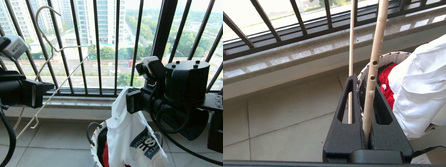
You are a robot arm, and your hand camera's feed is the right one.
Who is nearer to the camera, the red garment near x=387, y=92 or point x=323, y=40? red garment near x=387, y=92
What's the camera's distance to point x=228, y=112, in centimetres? 98.0
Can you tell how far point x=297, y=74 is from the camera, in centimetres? 87.5
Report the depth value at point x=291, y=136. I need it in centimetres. 88.1
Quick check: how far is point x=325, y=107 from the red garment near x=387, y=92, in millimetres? 462
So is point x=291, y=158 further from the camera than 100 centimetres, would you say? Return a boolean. false
